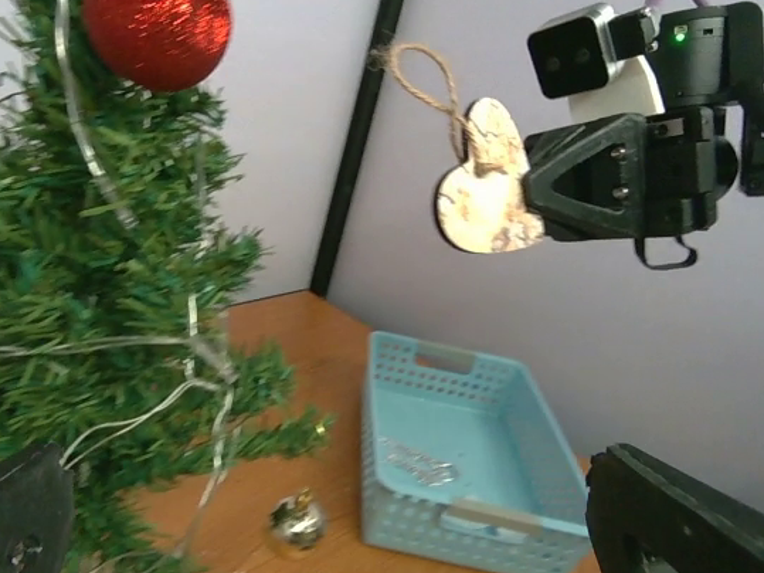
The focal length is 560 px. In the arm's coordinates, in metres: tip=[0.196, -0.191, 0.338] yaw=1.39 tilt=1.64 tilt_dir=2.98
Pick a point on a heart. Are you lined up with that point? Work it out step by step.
Heart: pixel (484, 216)
Where the gripper would land if lowered straight down: below the image
Offset right in the image ≈ 0.068 m
Offset up in the image ≈ 0.172 m
Image right, in the arm's axes = (cos(yaw), sin(yaw)) = (cos(1.39), sin(1.39)) = (0.180, 0.984)
Image up, in the arm's axes = (-sin(yaw), cos(yaw)) = (-0.984, 0.180)
Move = offset right × image right + offset up × image up = 0.068 × (0.180, 0.984) + 0.172 × (-0.984, 0.180) = (-0.157, 0.098) m
Target = tip + move = (0.196, -0.191) + (-0.157, 0.098) = (0.039, -0.093) m
Distance to move = √((-0.157)² + 0.098²) = 0.185 m
Lined up (within 0.02 m)? 0.185 ≥ 0.02, so no
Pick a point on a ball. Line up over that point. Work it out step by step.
Ball: pixel (155, 7)
Where the gripper would land if lowered straight down: below the image
Offset right in the image ≈ -0.072 m
Offset up in the image ≈ 0.112 m
Image right, in the arm's axes = (cos(yaw), sin(yaw)) = (cos(1.39), sin(1.39)) = (0.180, 0.984)
Image up, in the arm's axes = (-sin(yaw), cos(yaw)) = (-0.984, 0.180)
Move = offset right × image right + offset up × image up = -0.072 × (0.180, 0.984) + 0.112 × (-0.984, 0.180) = (-0.123, -0.051) m
Target = tip + move = (0.196, -0.191) + (-0.123, -0.051) = (0.073, -0.242) m
Distance to move = √((-0.123)² + (-0.051)²) = 0.133 m
Lined up before the move (within 0.02 m)? 0.133 ≥ 0.02, so no
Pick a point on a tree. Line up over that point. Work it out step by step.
Tree: pixel (17, 226)
Where the gripper would land if lowered straight down: below the image
Offset right in the image ≈ -0.126 m
Offset up in the image ≈ 0.141 m
Image right, in the arm's axes = (cos(yaw), sin(yaw)) = (cos(1.39), sin(1.39)) = (0.180, 0.984)
Image up, in the arm's axes = (-sin(yaw), cos(yaw)) = (-0.984, 0.180)
Move = offset right × image right + offset up × image up = -0.126 × (0.180, 0.984) + 0.141 × (-0.984, 0.180) = (-0.161, -0.099) m
Target = tip + move = (0.196, -0.191) + (-0.161, -0.099) = (0.035, -0.290) m
Distance to move = √((-0.161)² + (-0.099)²) = 0.189 m
Lined up before the move (within 0.02 m)? 0.189 ≥ 0.02, so no
